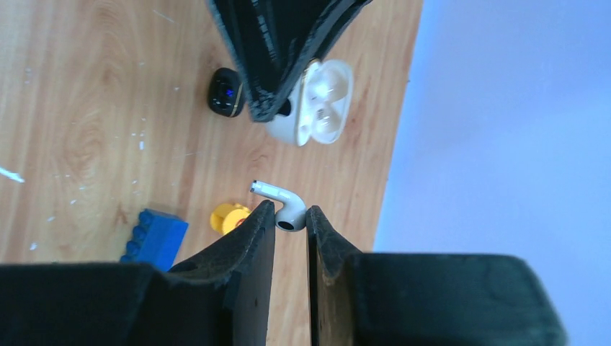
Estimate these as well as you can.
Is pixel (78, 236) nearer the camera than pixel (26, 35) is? No.
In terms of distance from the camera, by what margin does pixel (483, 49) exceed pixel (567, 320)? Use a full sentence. Relative to the camera, pixel (483, 49) is deeper than pixel (567, 320) by 11.9 centimetres.
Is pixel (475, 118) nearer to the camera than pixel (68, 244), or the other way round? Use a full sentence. Between pixel (68, 244) and pixel (475, 118), the one more in the foreground is pixel (68, 244).
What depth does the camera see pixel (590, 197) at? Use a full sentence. From the look of it, pixel (590, 197) is 45.6 centimetres from the camera.
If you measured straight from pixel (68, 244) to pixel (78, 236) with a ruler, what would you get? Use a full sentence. Between pixel (68, 244) and pixel (78, 236), the distance is 1.0 centimetres.
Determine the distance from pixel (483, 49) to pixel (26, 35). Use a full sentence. A string stretched from pixel (483, 49) to pixel (26, 35) would measure 66.5 centimetres.
